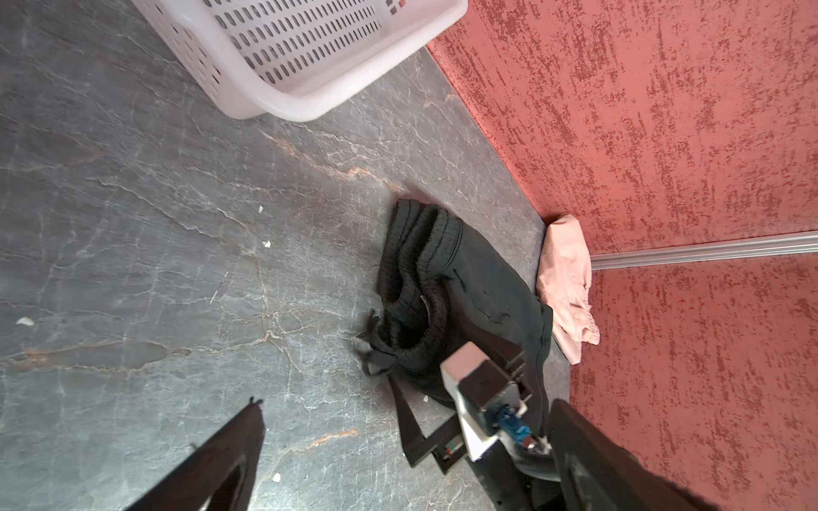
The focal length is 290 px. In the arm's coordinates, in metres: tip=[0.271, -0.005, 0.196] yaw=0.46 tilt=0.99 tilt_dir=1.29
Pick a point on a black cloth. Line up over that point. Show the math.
Black cloth: pixel (453, 293)
Spot straight below the gripper: (228, 360)
Error right in the image ≈ 0.213 m
Error up in the image ≈ 0.056 m
Image right, in the arm's axes = (cos(yaw), sin(yaw)) = (cos(0.46), sin(0.46)) = (0.896, 0.444)
Image up, in the arm's axes = (-sin(yaw), cos(yaw)) = (-0.444, 0.896)
Move = error right × image right + error up × image up = 0.213 × (0.896, 0.444) + 0.056 × (-0.444, 0.896) = (0.166, 0.145) m
Target = tip + move = (0.271, -0.005) + (0.166, 0.145) = (0.437, 0.140) m
Length of the move = √(0.166² + 0.145²) = 0.220 m
Already lined up (within 0.02 m)? 0.220 ≥ 0.02, so no
